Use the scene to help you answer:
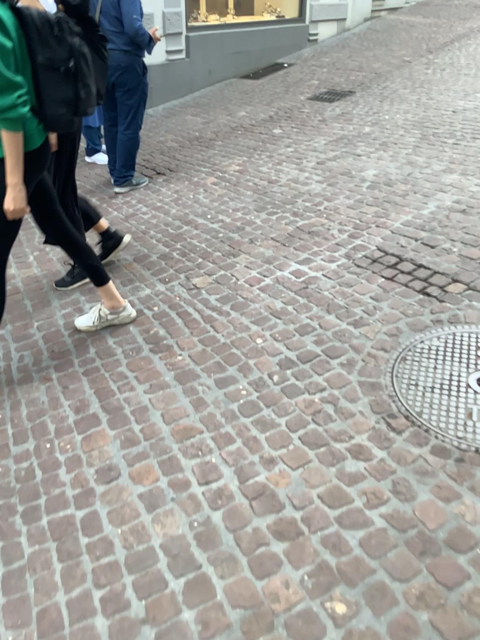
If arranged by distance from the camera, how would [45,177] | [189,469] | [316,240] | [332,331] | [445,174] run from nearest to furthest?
[189,469], [45,177], [332,331], [316,240], [445,174]

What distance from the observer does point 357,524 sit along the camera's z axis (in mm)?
1714

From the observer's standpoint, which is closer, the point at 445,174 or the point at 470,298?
the point at 470,298

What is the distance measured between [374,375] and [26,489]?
1.34 meters

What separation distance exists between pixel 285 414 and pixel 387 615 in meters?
0.81

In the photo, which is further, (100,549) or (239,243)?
(239,243)

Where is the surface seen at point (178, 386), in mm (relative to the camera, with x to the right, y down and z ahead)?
(-248, 269, 2352)

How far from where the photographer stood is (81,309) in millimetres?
2877

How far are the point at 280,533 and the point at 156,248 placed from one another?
2195 mm

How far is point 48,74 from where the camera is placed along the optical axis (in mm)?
2036

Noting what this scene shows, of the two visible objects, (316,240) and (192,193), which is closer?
(316,240)

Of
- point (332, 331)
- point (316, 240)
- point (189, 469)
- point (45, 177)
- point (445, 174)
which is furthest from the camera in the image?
point (445, 174)

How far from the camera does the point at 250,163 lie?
482 cm

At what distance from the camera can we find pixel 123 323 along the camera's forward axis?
276cm

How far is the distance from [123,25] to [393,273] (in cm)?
256

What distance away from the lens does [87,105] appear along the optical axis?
7.05 feet

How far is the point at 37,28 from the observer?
198 centimetres

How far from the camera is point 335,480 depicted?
73.3 inches

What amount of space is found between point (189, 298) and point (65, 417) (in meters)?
0.96

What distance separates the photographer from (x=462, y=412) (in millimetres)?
2096

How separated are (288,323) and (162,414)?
773 mm

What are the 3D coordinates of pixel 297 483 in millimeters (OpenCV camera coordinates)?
(182, 521, 1865)

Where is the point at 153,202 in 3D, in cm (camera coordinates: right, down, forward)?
(-63, -87, 428)
